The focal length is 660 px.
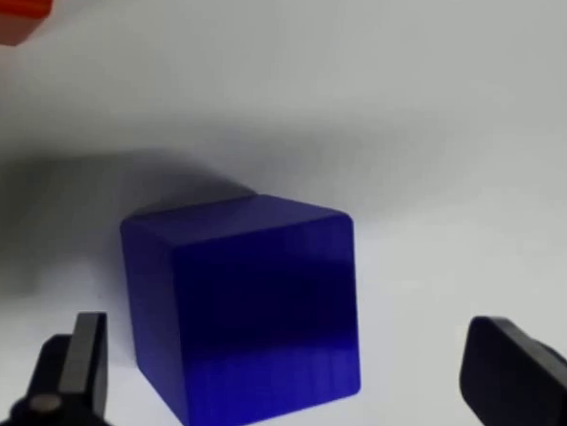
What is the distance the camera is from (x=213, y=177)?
20.4 cm

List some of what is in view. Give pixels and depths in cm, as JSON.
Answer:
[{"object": "blue cube", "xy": [263, 323], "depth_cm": 16.2}]

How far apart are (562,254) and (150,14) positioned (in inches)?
7.37

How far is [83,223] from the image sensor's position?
18.6 centimetres

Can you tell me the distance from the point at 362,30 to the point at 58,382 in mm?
154

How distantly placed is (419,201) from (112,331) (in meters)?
0.12

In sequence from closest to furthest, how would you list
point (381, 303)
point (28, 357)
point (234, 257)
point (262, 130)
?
point (234, 257) < point (28, 357) < point (262, 130) < point (381, 303)

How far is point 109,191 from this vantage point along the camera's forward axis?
0.619 ft

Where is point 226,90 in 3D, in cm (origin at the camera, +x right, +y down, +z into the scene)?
(-1.8, -3.7, 20.3)

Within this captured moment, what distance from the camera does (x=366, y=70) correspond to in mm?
226

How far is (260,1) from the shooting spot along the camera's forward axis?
8.05 inches

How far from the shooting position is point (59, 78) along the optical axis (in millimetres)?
178

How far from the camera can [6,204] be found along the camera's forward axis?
174 millimetres

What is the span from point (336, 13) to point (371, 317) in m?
0.10

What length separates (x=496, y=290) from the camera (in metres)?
0.27

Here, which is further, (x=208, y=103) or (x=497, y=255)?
(x=497, y=255)

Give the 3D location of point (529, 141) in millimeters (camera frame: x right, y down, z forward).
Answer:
(87, -25, 264)

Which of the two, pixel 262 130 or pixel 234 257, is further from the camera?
pixel 262 130
